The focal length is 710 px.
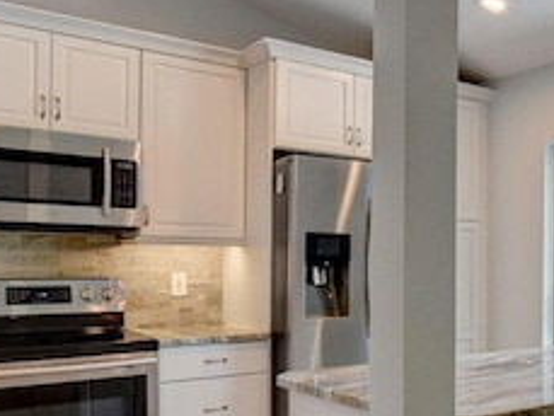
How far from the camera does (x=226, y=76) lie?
3.91m

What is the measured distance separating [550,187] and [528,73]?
0.69 m

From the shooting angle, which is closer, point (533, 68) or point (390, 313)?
point (390, 313)

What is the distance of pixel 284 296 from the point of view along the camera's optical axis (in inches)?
140

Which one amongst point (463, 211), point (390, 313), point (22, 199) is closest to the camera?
point (390, 313)

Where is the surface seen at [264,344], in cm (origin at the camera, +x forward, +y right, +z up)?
(361, -4, -68)

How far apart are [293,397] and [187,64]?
2276 millimetres

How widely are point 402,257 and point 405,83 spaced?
0.33 metres

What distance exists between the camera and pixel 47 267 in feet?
12.3

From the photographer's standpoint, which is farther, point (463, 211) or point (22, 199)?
point (463, 211)

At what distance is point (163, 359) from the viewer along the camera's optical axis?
11.2ft

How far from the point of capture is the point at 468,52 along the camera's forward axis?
401 centimetres

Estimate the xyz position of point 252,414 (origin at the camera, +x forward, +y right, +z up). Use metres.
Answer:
(3.58, -0.10, -1.02)

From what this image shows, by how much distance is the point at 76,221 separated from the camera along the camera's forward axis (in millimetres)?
3467

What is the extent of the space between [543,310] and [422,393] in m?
2.78

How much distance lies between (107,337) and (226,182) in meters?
0.95

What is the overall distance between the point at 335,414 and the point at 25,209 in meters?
2.08

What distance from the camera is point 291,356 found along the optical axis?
3477mm

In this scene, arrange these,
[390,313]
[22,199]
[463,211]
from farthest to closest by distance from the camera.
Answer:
[463,211]
[22,199]
[390,313]

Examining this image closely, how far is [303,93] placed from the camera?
3730mm

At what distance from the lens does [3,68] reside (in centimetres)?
347

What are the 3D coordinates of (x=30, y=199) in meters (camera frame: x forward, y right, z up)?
(3.41, -0.99, 0.02)

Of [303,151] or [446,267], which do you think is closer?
[446,267]
